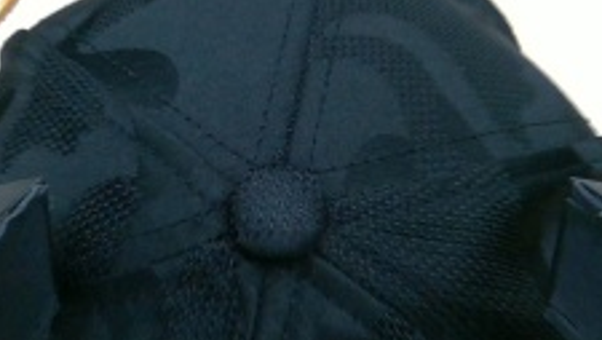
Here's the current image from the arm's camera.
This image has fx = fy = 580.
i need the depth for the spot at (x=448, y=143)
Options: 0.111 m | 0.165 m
0.111 m
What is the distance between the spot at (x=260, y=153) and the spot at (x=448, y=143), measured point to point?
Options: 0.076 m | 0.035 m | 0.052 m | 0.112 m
0.035 m
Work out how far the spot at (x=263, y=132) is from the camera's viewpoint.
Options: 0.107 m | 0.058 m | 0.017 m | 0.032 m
0.107 m
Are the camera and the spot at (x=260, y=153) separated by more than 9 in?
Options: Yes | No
No
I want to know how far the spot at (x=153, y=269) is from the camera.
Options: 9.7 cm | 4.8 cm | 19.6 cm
9.7 cm
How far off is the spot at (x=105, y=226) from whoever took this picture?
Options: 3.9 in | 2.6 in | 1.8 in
3.9 in
